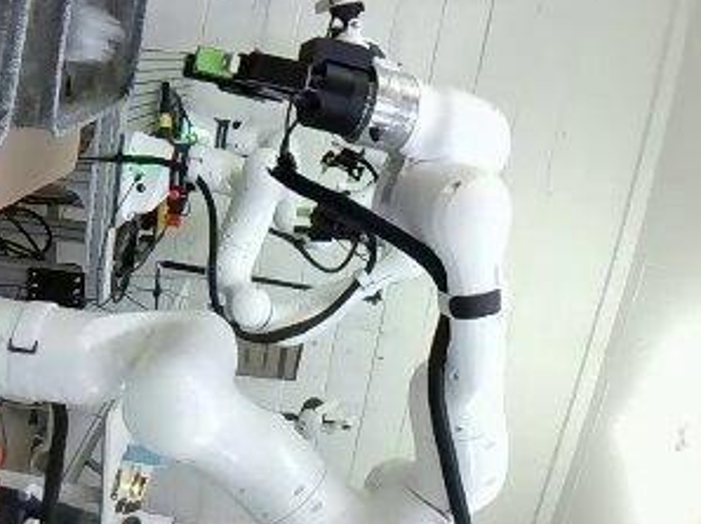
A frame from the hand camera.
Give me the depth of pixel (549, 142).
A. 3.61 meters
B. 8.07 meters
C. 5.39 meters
A

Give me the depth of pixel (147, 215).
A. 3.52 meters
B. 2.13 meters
B

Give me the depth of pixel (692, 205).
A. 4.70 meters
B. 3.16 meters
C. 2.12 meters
B

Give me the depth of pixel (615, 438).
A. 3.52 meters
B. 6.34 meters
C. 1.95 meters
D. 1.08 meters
A

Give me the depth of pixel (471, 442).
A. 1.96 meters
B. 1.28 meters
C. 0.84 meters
C

